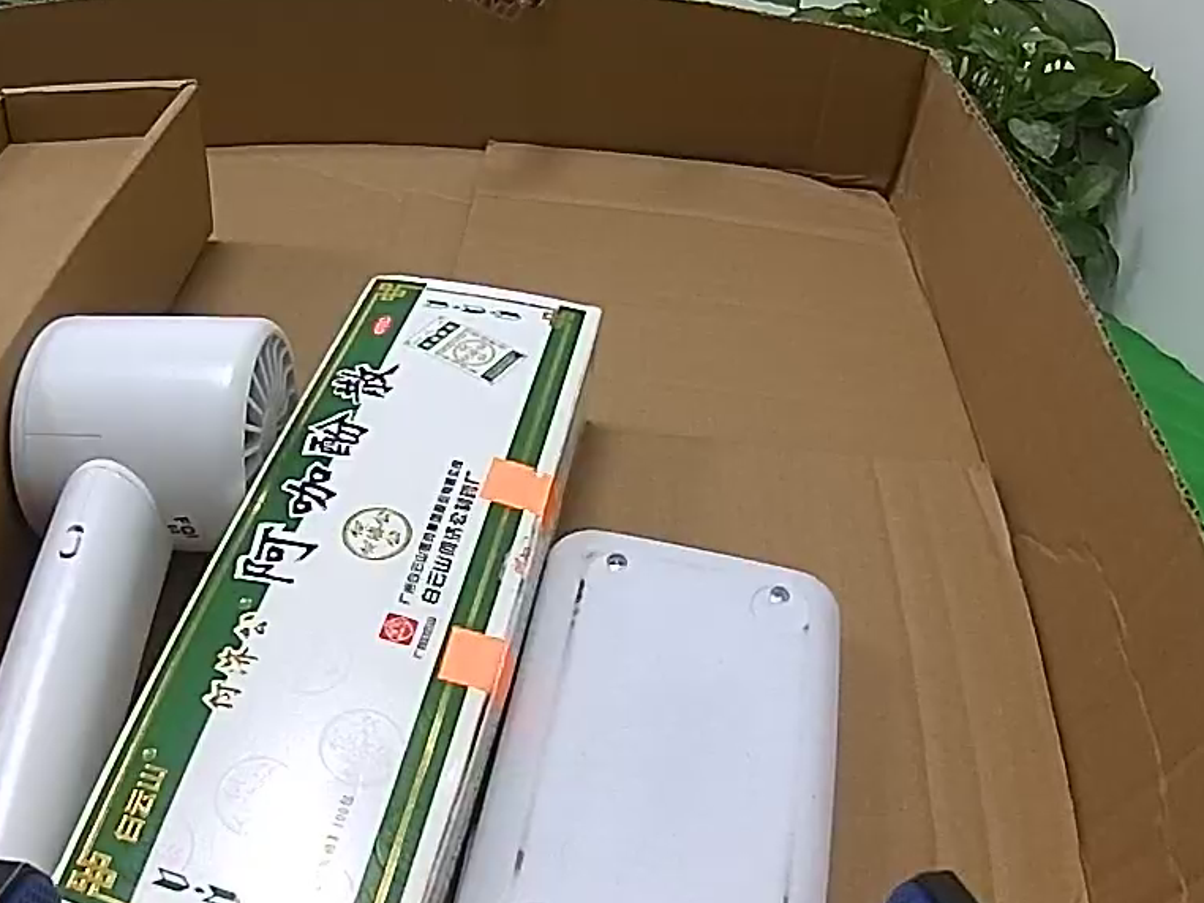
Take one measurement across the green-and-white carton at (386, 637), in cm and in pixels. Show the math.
Real size ≈ 6.0 cm
Edges: (208, 573), (508, 681)
Size in pixels = sqrt((508 - 208)^2 + (681 - 573)^2) = 319 px
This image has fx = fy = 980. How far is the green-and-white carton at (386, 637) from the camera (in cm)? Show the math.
Depth = focal length * real size / size in pixels = 980 * 6.0 / 319 = 18.4 cm
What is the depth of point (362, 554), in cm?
18.3
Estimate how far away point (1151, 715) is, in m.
0.166
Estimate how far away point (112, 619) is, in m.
0.184
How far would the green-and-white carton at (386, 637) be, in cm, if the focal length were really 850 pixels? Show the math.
Depth = focal length * real size / size in pixels = 850 * 6.0 / 319 = 16.0 cm
